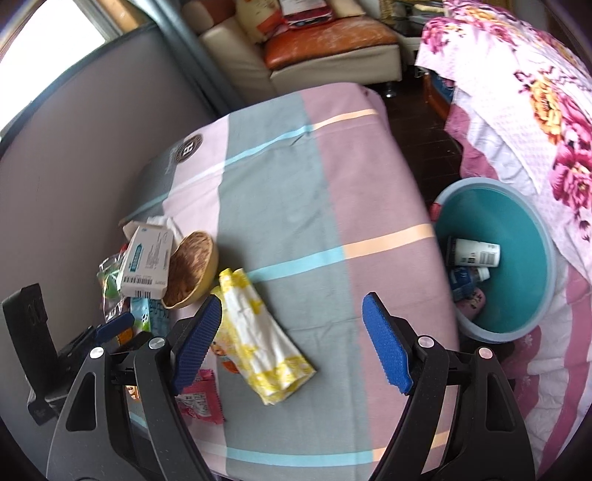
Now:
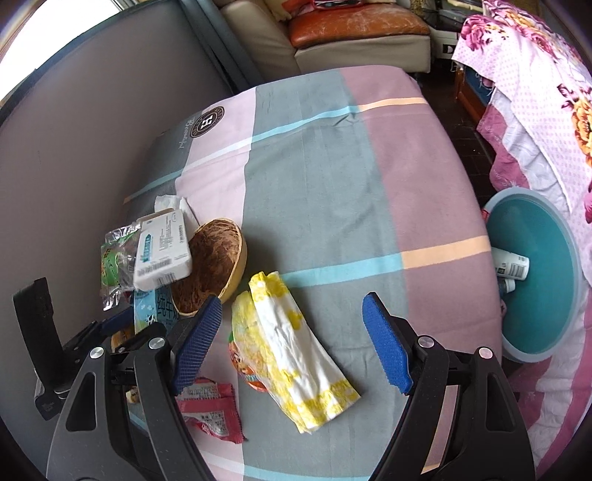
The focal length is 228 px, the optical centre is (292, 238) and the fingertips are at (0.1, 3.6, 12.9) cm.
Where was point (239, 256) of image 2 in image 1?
[210, 258]
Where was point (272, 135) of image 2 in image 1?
[241, 158]
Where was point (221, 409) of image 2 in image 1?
[202, 390]
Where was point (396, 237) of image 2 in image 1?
[338, 233]
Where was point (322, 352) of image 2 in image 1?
[280, 332]
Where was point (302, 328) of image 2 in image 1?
[262, 312]
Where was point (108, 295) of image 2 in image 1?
[111, 307]
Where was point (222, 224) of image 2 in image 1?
[200, 235]
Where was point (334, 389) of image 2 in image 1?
[288, 362]
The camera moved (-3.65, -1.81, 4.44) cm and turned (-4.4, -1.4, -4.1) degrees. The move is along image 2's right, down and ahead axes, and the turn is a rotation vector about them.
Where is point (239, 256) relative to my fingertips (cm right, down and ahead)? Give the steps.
Same point in image 1: (210, 258)
Lens distortion: too large to triangulate
Depth by eye: about 18.7 cm
Right of the camera: about -4.5 cm
Down from the camera: about 1.5 cm
From the fingertips = (right, down, depth) - fingertips = (-4.5, 1.5, 18.7) - (0.1, 3.6, 12.9) = (-4.6, -2.1, 5.8) cm
Would closing now pinch that exact spot? no
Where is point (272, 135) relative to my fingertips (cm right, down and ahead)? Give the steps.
Same point in image 1: (241, 158)
Lens distortion: too large to triangulate
Depth by eye: about 29.0 cm
Right of the camera: about -2.8 cm
Down from the camera: about -14.2 cm
From the fingertips = (right, down, depth) - fingertips = (-2.8, -14.2, 29.0) - (0.1, 3.6, 12.9) = (-2.9, -17.8, 16.1) cm
Would closing now pinch that exact spot? no
